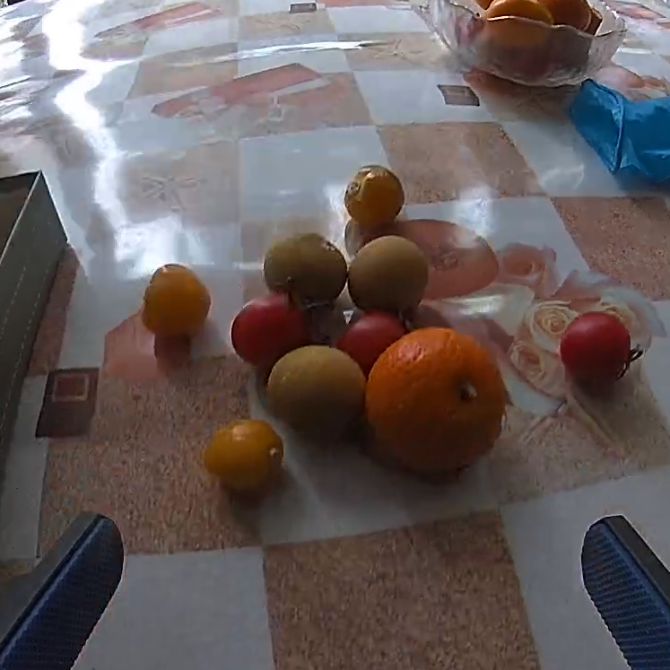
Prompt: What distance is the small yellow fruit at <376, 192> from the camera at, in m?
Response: 0.195 m

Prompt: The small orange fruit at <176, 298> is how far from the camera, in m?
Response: 0.165 m

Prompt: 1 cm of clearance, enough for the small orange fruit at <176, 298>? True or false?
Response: False

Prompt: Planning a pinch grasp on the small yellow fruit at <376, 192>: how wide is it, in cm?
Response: 2.3 cm

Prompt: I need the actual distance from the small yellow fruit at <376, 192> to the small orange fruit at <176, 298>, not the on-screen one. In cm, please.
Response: 8.2 cm

